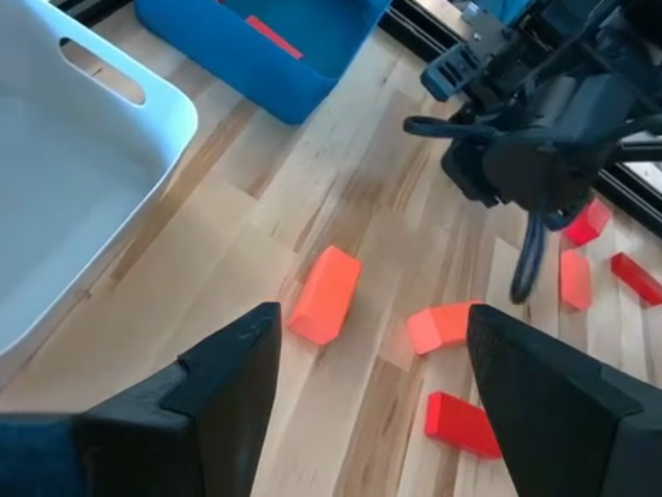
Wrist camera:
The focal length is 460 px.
To get to the orange block at x=325, y=301, what vertical direction in the photo does the red block at x=456, y=425 need to move in?
Answer: up
Locate the orange block at x=325, y=301 first; is the red block at x=456, y=425 on its left or right side in the image?
Answer: right
In terms of width, is the orange block at x=325, y=301 larger than 2 centimetres? (yes/no)
Answer: yes
